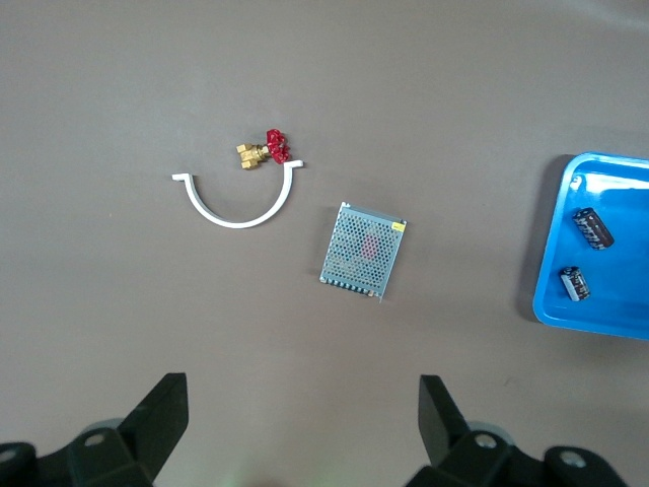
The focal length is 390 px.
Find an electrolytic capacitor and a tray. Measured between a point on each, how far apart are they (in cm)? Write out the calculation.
Electrolytic capacitor: at (589, 222), depth ~ 57.1 cm
Tray: at (606, 183), depth ~ 58.9 cm
Difference in the image plane ~ 7.2 cm
Depth difference = 58.9 - 57.1 = 1.8 cm
Straight-line distance = sqrt(difference in the image plane**2 + depth difference**2) = sqrt(7.2**2 + 1.8**2) = 7.4 cm
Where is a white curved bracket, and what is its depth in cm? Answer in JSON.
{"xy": [291, 164], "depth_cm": 58.2}
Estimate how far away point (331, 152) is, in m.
0.60
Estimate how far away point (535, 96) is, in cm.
57.7
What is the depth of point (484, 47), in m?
0.57
